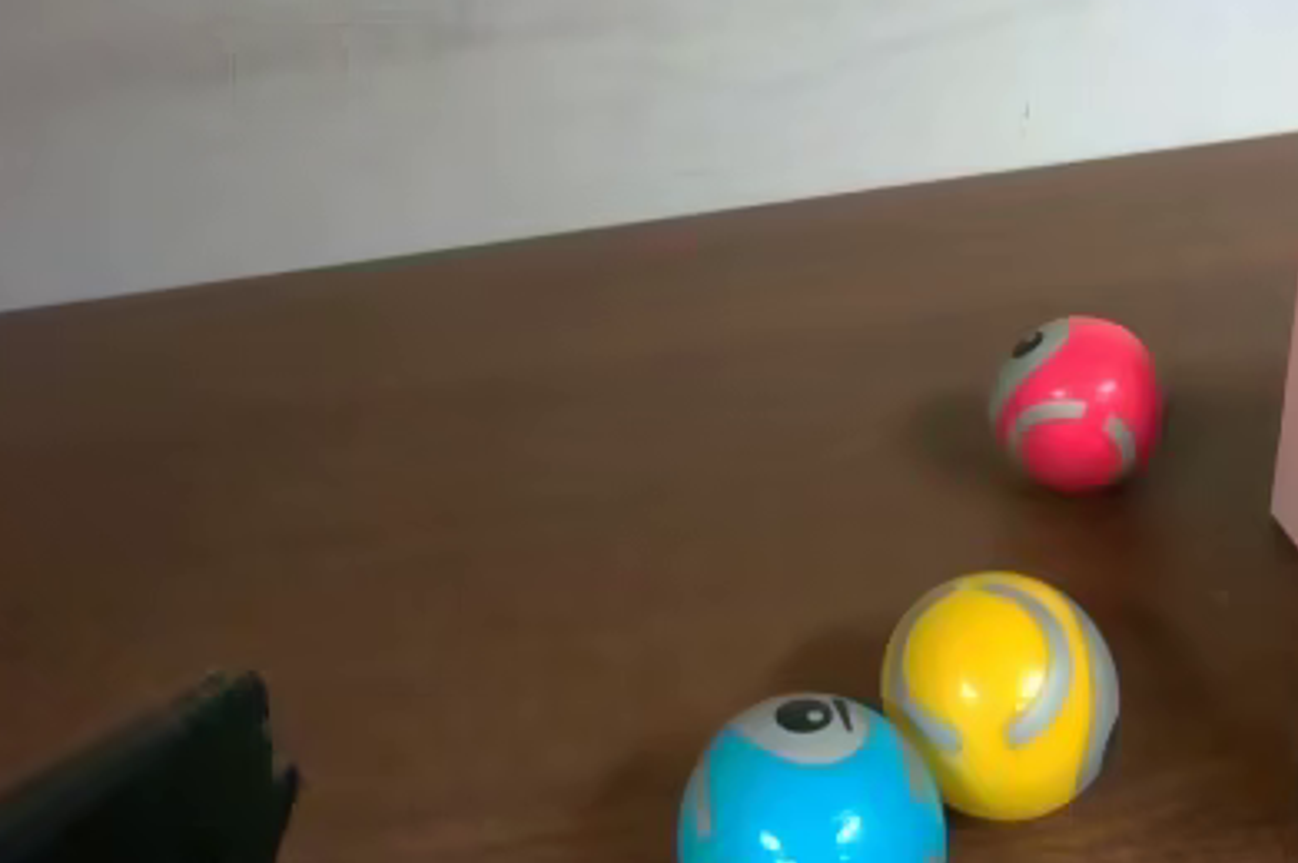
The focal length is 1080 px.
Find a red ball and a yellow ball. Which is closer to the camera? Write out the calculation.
Red ball: pixel (1080, 399), depth ≈ 34.8 cm
Yellow ball: pixel (997, 658), depth ≈ 25.0 cm
Depths: 25.0 < 34.8
Answer: yellow ball
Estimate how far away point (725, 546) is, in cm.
37.7
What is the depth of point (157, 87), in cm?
57.5
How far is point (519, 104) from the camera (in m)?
0.589
